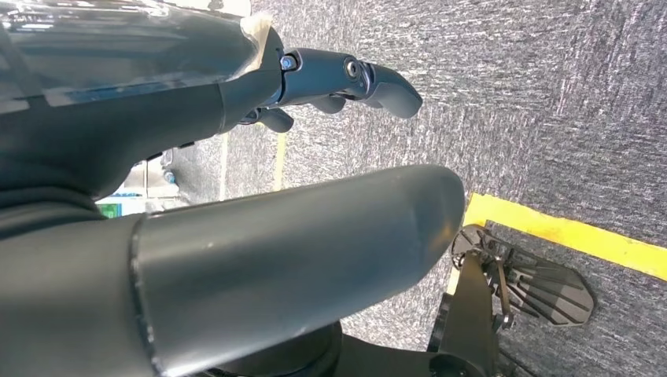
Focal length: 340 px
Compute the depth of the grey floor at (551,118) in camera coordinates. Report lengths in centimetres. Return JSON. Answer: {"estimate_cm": 35.9}
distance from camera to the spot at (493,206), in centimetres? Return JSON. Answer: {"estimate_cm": 40.2}
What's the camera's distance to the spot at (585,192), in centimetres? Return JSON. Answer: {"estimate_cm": 33.7}
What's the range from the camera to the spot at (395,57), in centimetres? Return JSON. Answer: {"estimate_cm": 50.7}
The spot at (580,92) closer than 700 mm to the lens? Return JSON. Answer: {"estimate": true}
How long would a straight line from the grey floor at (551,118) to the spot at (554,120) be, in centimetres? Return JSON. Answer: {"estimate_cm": 0.3}
